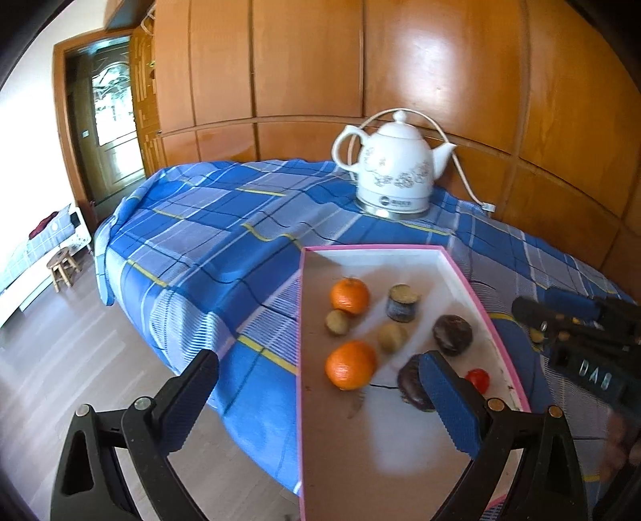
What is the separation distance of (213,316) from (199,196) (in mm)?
461

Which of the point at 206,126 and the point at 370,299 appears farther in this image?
the point at 206,126

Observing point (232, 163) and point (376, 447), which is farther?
point (232, 163)

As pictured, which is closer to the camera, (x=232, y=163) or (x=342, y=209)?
(x=342, y=209)

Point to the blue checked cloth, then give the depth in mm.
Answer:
(208, 237), 394 mm

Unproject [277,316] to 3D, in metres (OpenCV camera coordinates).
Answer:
(-0.044, 0.039, 0.258)

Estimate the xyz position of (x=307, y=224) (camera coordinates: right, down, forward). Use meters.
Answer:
(-0.017, -0.087, 0.383)

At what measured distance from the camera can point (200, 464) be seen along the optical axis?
0.567m

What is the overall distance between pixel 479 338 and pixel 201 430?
86.3cm

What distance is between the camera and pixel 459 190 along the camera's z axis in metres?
0.507

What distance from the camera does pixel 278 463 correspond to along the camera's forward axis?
16.1cm

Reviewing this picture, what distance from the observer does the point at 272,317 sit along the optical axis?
0.844ft

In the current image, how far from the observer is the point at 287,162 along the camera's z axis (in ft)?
2.302

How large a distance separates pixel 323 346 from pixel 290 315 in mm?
52

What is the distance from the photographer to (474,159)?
43.9cm

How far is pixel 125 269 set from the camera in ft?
1.137

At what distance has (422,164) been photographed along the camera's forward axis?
0.367 meters

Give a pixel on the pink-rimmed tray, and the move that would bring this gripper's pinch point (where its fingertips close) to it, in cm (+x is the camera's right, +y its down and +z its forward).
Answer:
[483, 318], offset (17.1, 0.6, 8.1)

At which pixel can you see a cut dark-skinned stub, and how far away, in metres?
(402,302), 0.233 metres

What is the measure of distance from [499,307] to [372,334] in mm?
160
